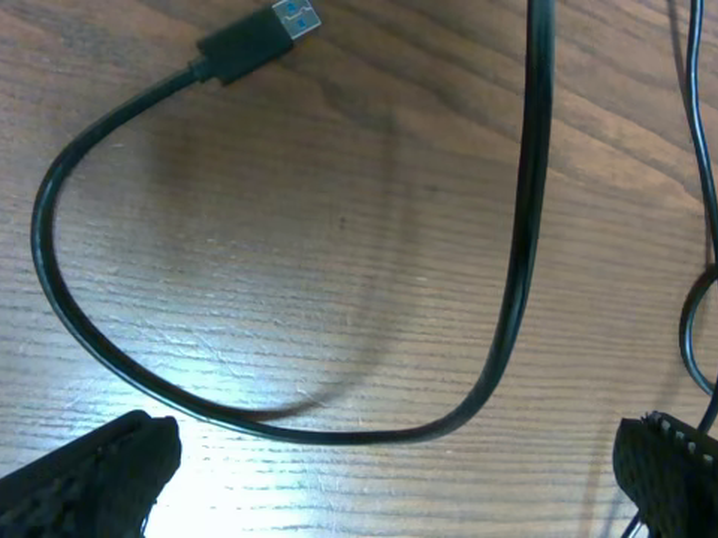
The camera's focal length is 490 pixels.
Prompt: Could you check which is nearer to the camera, pixel x=620, y=60 or pixel x=142, y=157?
Response: pixel x=142, y=157

Prompt: Of pixel x=485, y=196 and pixel x=123, y=192, which lies nearer to the camera?
Response: pixel x=123, y=192

Prompt: What is the distance between the camera and pixel x=617, y=153 (meters)? Round it.
Response: 0.21

Prompt: Could you estimate how far pixel x=380, y=220 is from the camera (meters)? Round it.
Response: 0.19

Prompt: Is the gap between the camera and pixel x=292, y=166 smaller than 0.34 m? (Y/N)
Response: Y

Prompt: Length of the straight line joining pixel x=142, y=157 and pixel x=485, y=196 (meters)? Round it.
Response: 0.13

Prompt: So how far is pixel x=620, y=60 from pixel x=123, y=192 (meters)? Round it.
Response: 0.21

